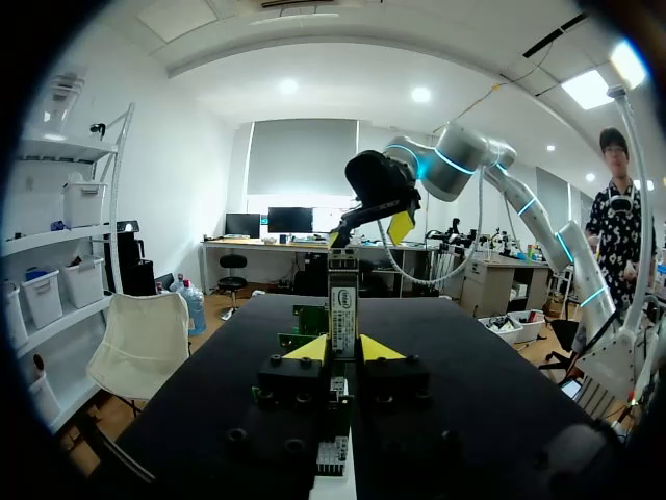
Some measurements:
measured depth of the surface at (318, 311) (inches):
10.4
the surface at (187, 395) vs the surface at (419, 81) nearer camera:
surface at (187, 395)
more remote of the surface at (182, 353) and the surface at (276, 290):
surface at (276, 290)
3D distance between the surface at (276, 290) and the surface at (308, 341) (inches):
114.8
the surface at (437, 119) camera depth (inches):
96.6
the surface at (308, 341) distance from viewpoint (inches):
7.5
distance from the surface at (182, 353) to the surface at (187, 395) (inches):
29.1
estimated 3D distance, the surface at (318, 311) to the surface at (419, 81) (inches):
100.3
